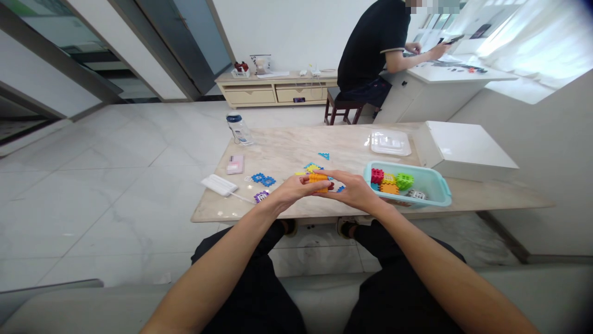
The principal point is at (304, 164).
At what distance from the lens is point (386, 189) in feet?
1.758

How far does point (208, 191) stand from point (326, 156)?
0.560 m

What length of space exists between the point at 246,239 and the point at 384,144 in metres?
0.812

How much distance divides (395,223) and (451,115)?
126.3 centimetres

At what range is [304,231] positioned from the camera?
90.1 centimetres

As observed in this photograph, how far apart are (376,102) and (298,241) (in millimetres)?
1430

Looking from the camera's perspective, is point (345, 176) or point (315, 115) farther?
point (315, 115)

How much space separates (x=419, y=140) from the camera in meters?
0.750

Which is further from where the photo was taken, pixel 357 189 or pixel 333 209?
pixel 333 209

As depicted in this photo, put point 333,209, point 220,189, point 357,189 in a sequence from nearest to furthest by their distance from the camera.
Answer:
1. point 357,189
2. point 333,209
3. point 220,189

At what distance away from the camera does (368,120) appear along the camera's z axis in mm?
1638

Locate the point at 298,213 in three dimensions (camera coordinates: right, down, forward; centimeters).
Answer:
(-2.0, 23.2, 52.7)

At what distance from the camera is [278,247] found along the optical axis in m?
0.853

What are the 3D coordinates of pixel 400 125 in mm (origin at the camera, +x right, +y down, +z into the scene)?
(586, -310, 889)

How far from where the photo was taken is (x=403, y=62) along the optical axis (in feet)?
2.729

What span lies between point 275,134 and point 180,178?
39.06 inches

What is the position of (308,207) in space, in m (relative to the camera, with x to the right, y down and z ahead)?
(0.018, 0.211, 0.541)

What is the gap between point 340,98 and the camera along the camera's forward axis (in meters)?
1.249

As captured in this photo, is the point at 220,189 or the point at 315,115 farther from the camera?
the point at 315,115

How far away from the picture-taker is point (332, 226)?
912 millimetres

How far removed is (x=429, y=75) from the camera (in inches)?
31.54

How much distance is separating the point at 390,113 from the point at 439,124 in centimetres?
50.5

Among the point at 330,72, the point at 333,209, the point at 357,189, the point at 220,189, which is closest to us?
the point at 357,189
